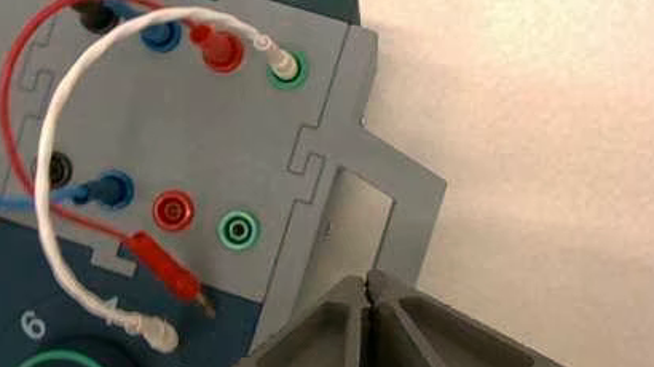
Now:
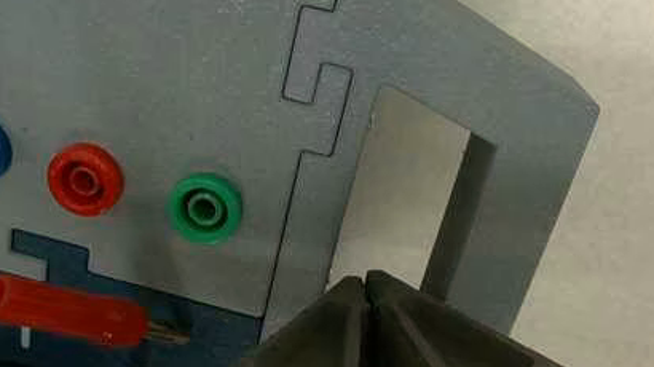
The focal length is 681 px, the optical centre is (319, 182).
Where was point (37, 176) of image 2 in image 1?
[146, 206]
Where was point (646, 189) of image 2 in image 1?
[506, 285]
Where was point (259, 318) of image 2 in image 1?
[259, 304]
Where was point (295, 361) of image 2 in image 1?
on the gripper
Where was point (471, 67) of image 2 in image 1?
[384, 159]
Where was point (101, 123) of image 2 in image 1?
[188, 179]
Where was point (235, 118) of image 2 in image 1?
[261, 180]
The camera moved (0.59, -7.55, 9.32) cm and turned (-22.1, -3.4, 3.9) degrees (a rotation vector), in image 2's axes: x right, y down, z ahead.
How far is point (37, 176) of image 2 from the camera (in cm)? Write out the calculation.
Match in image 1: (146, 206)
Lens distortion: small
With the camera's turn undone = (146, 206) rotated by (22.1, 3.4, -3.9) degrees = (173, -54)
Shift in y = -54 - 176 = -230 px
Pixels from centre = -54 - 182 = -236 px
Depth = (focal length · move down - pixels from centre · move ahead) / shift = (681 · (-7.55) - (-236) · 9.32) / (-230) = (-5141.55 - (-2199.52)) / (-230) = -2942.03 / (-230) = 12.8 cm
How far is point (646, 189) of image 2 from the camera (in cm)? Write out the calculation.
Match in image 1: (506, 285)
Lens distortion: small
With the camera's turn undone = (506, 285) rotated by (22.1, 3.4, -3.9) degrees = (553, 3)
Shift in y = 3 - 189 = -186 px
Pixels from centre = 3 - 182 = -179 px
Depth = (focal length · move down - pixels from centre · move ahead) / shift = (681 · (-7.55) - (-179) · 9.32) / (-186) = (-5141.55 - (-1668.28)) / (-186) = -3473.27 / (-186) = 18.7 cm
